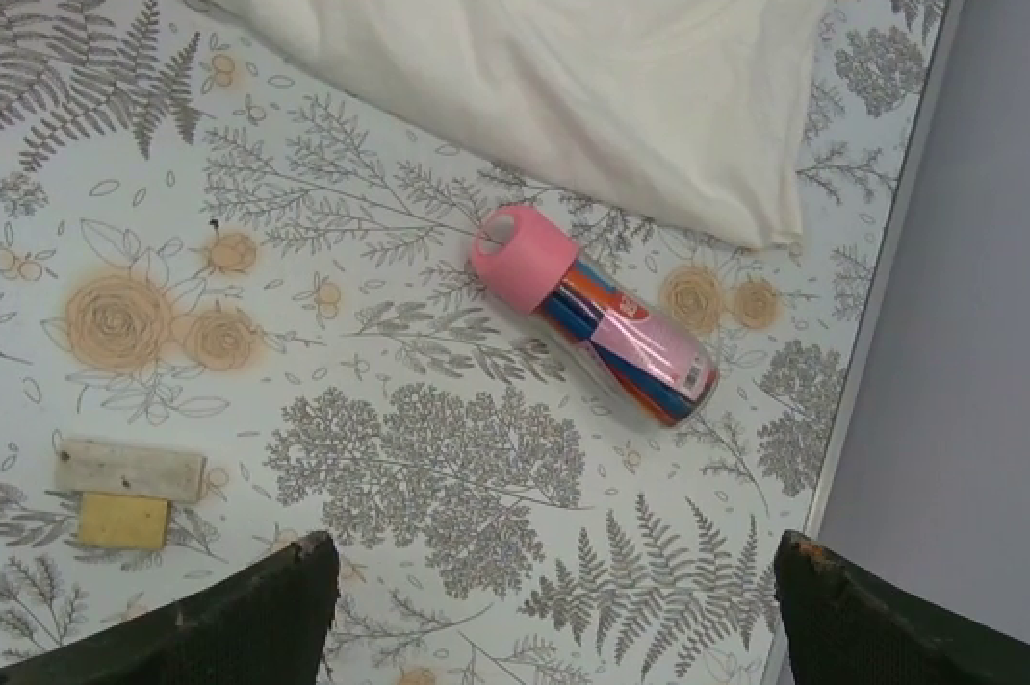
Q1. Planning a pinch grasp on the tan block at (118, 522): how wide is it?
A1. 2.1 centimetres

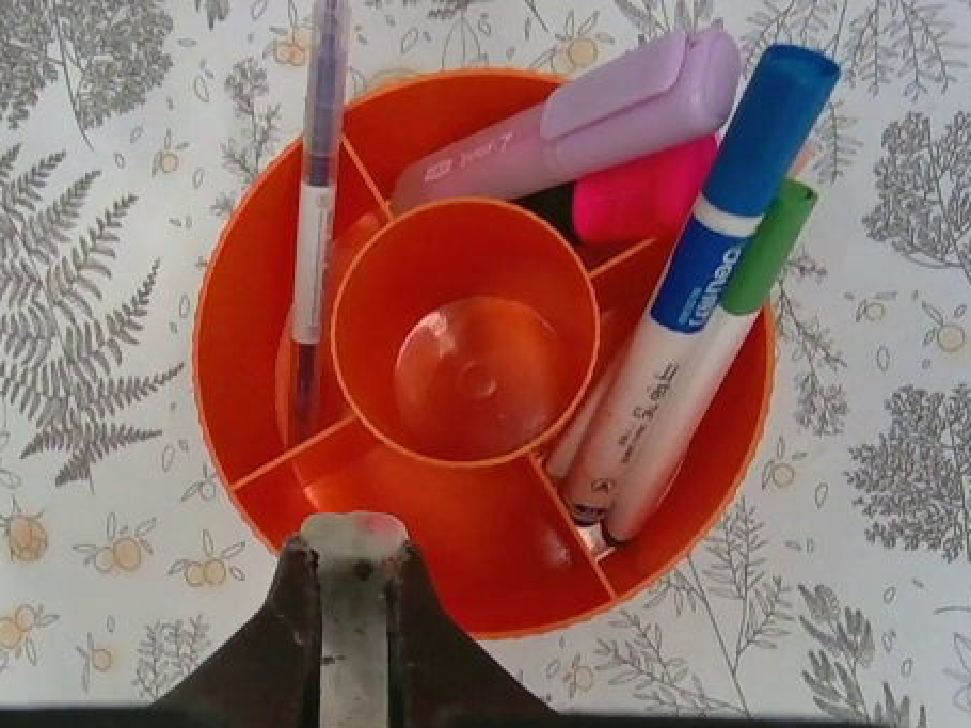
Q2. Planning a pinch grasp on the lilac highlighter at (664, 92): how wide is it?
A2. 2.2 centimetres

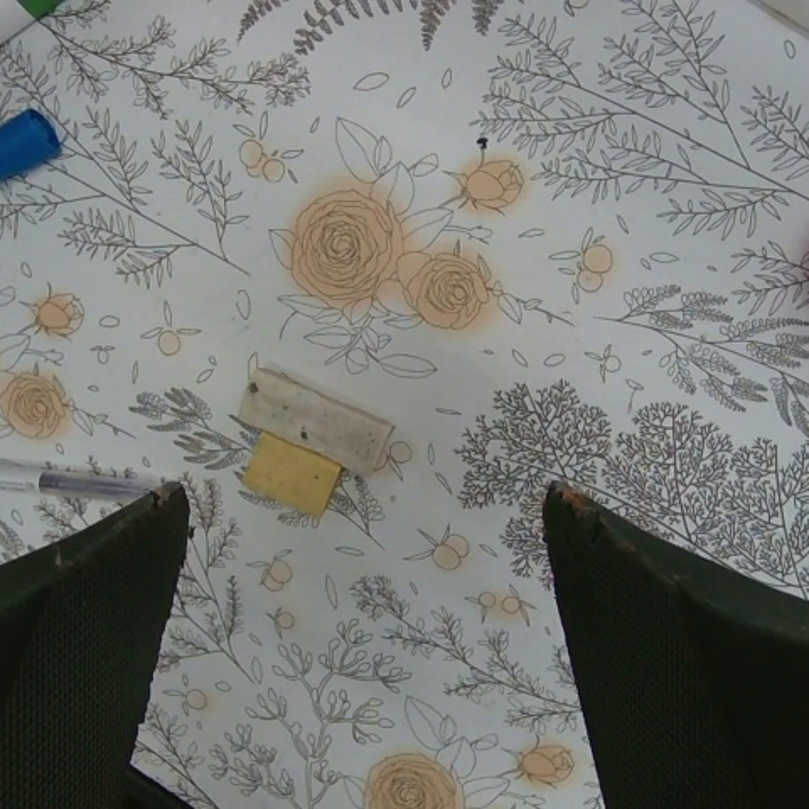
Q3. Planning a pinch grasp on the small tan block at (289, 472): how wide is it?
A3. 2.1 centimetres

